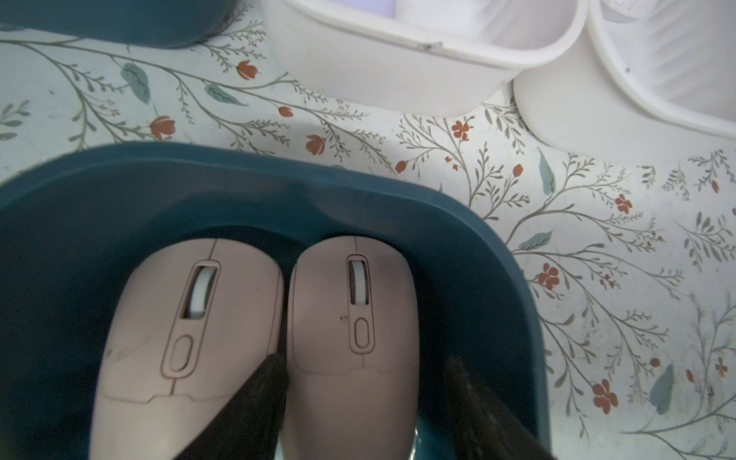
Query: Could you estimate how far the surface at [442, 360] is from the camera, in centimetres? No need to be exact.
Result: 12 centimetres
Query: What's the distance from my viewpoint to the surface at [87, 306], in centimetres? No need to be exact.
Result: 9 centimetres
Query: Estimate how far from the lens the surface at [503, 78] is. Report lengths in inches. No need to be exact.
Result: 5 inches
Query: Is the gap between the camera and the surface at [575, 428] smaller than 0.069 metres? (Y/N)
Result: N
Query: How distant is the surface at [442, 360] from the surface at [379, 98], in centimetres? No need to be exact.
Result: 13 centimetres
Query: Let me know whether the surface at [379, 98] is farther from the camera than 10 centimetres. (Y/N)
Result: Y
